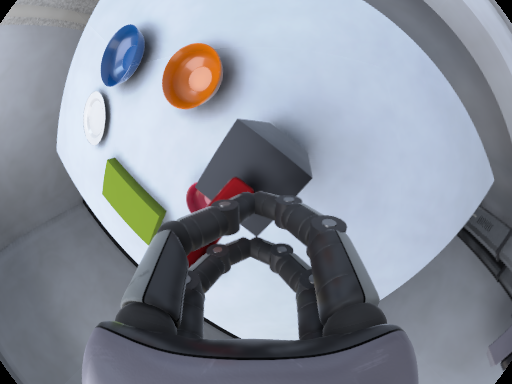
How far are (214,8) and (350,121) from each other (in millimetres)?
384

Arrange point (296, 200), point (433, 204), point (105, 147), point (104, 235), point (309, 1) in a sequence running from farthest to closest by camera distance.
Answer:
point (104, 235) > point (105, 147) > point (433, 204) > point (309, 1) > point (296, 200)

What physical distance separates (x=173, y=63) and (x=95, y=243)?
269.6 centimetres

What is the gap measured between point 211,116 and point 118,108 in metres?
0.331

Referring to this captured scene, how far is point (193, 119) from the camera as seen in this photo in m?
0.360

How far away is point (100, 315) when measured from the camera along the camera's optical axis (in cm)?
121.2

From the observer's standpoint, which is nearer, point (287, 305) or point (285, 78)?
point (285, 78)

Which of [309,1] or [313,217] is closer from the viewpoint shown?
[313,217]

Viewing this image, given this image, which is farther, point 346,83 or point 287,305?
point 287,305

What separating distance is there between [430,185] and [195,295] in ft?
1.500

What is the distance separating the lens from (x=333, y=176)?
330 mm

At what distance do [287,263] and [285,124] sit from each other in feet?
0.896

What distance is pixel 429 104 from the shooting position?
223 mm

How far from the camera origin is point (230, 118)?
34.1cm

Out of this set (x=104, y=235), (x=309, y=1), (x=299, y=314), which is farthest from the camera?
(x=104, y=235)

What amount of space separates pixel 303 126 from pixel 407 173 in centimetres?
23.6

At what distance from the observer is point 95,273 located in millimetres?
1522

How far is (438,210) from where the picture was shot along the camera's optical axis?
0.922ft

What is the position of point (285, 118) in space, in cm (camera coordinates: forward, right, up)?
(31.7, 5.4, 13.4)

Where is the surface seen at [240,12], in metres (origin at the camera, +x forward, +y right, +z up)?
(0.253, -0.032, 0.372)

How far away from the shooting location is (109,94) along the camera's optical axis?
0.392 m

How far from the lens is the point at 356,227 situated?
1.150ft

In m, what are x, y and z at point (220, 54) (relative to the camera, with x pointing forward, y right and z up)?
(0.298, -0.072, 0.279)
